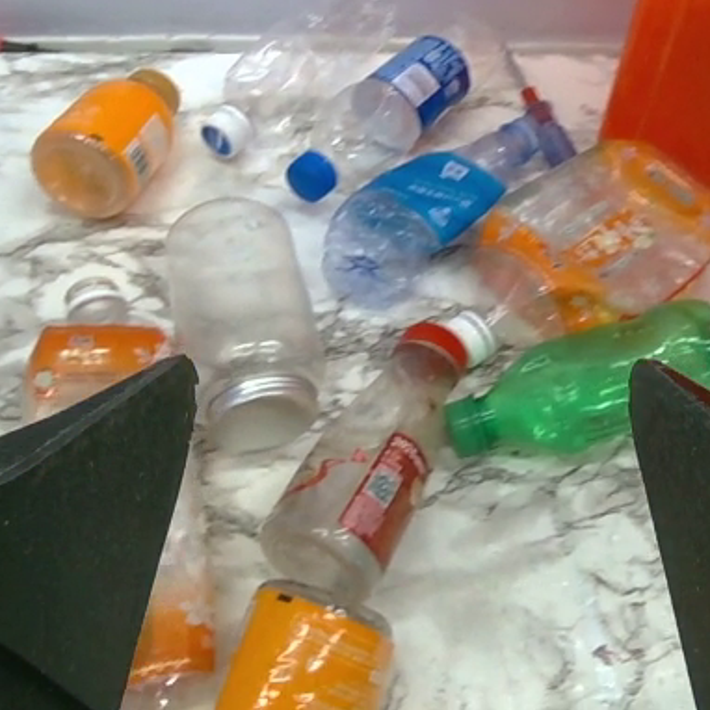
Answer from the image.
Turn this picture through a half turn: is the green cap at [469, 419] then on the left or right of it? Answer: Left
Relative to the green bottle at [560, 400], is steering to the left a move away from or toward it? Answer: Away from
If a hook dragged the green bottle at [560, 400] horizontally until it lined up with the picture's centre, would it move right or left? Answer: Left
